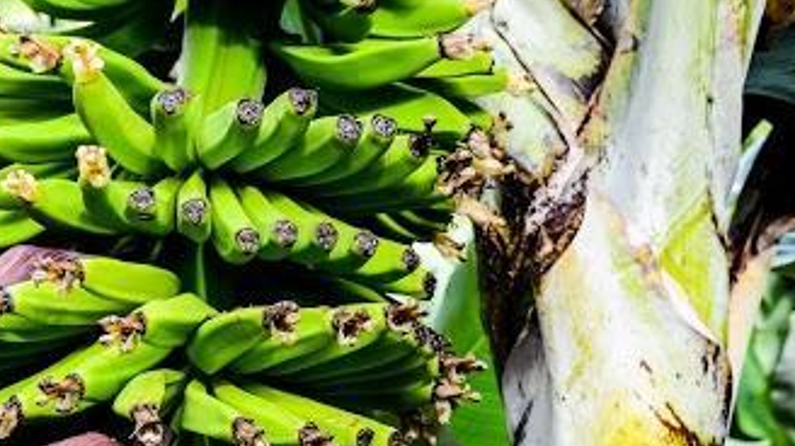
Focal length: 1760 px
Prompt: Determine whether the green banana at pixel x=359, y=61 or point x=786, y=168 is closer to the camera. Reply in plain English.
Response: The green banana at pixel x=359, y=61, it seems.

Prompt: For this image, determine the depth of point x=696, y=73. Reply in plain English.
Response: Approximately 1057 millimetres.

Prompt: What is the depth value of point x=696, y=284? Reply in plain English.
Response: Estimated at 1076 millimetres.

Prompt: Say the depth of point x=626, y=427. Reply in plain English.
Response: It's roughly 1043 millimetres from the lens.

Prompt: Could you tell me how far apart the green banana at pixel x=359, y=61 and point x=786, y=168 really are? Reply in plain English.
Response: It's about 385 millimetres.

